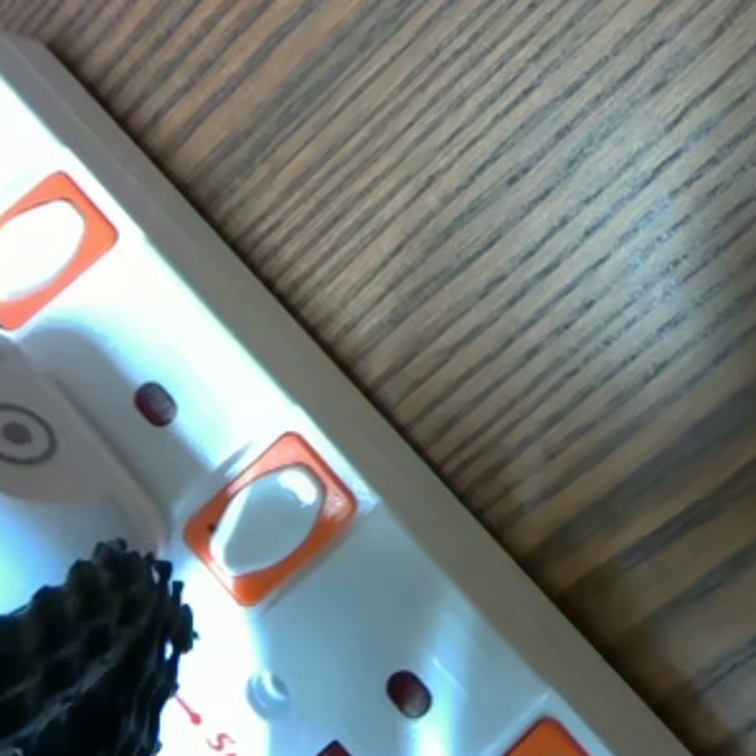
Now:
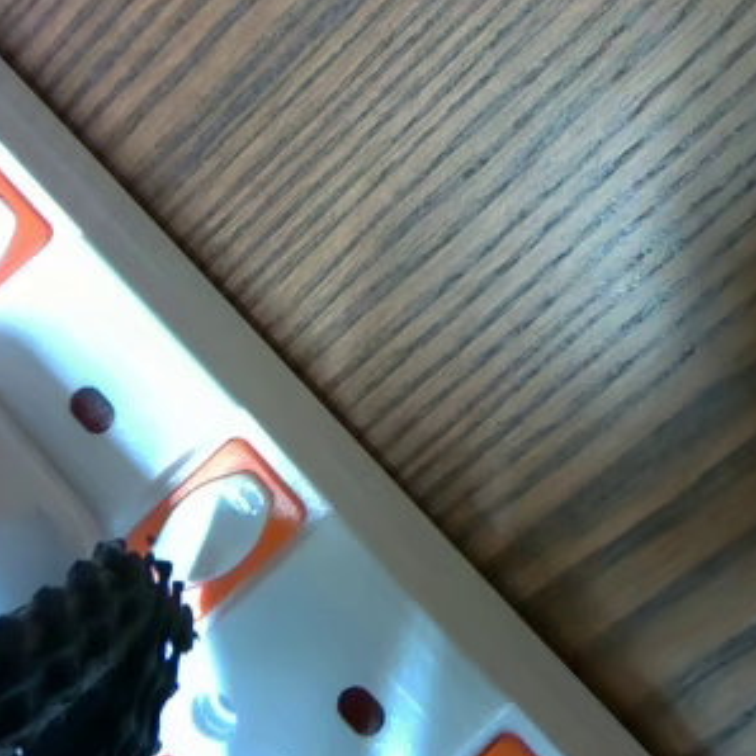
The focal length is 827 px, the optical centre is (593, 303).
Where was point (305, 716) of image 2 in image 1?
[354, 698]
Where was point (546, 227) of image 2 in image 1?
[586, 232]
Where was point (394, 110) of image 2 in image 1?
[440, 119]
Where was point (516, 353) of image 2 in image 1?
[556, 354]
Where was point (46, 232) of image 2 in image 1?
[112, 235]
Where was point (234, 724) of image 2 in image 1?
[286, 703]
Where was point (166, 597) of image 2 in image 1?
on the gripper
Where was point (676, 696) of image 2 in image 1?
[706, 686]
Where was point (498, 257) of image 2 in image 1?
[540, 261]
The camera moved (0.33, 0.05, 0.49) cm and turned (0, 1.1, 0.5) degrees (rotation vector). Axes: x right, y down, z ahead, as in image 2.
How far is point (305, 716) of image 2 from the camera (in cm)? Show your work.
Match in image 1: (354, 698)
Lens distortion: small
Corrected for the turn = (354, 698) rotated by (0, -1.1, -0.5) degrees = (340, 702)
Disparity in x = 340 − 305 = 35 px
Pixels from centre = 340 − 593 = -253 px
Depth = (focal length × move right − pixels from centre × move ahead) / disparity = (827 × 0.33 − (-253) × 0.49) / 35 = (272.91 − (-123.97)) / 35 = 396.88 / 35 = 11.3 cm
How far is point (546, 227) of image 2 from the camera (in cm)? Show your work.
Match in image 1: (586, 232)
Lens distortion: small
Corrected for the turn = (586, 232) rotated by (0, -1.1, -0.5) degrees = (569, 232)
Disparity in x = 569 − 546 = 23 px
Pixels from centre = 569 − 593 = -24 px
Depth = (focal length × move right − pixels from centre × move ahead) / disparity = (827 × 0.33 − (-24) × 0.49) / 23 = (272.91 − (-11.76)) / 23 = 284.67 / 23 = 12.4 cm
